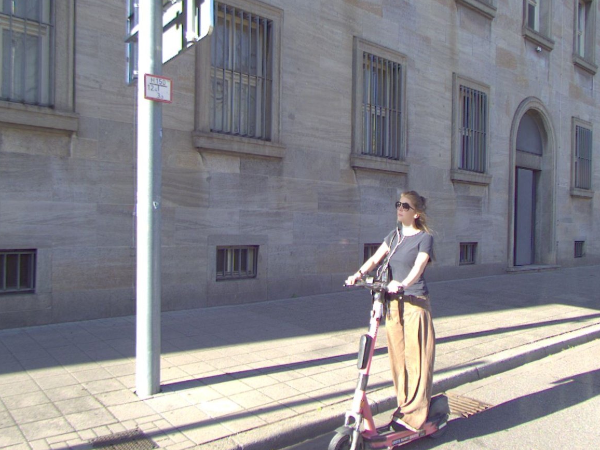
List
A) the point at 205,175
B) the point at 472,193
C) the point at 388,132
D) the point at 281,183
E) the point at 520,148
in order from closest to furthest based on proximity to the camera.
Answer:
the point at 205,175
the point at 281,183
the point at 388,132
the point at 472,193
the point at 520,148

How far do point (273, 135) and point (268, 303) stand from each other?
105 inches

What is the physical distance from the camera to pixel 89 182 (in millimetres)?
6651

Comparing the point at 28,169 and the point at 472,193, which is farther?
the point at 472,193

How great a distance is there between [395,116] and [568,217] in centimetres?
849

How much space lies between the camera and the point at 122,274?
6914 millimetres

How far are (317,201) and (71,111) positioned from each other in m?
4.36

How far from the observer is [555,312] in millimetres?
8341

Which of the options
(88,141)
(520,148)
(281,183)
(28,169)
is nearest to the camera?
(28,169)

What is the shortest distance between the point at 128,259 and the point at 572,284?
32.4 feet

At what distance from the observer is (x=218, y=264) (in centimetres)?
814

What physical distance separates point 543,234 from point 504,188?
10.3ft

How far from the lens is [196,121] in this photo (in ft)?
25.1

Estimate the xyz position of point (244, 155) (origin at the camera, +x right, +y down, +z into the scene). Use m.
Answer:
(-0.89, -1.07, 8.22)

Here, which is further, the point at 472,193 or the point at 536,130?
the point at 536,130

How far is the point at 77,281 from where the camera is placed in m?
6.57

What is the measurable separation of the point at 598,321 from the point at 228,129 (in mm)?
6379

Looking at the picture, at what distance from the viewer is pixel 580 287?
11314mm

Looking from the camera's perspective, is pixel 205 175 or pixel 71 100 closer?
pixel 71 100

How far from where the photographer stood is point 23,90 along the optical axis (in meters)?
6.37

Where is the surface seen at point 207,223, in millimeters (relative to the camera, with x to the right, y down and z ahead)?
(-1400, -14, 7812)

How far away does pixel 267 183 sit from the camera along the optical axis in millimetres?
8506

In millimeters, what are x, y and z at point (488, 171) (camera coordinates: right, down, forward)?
(4698, -1287, 12835)
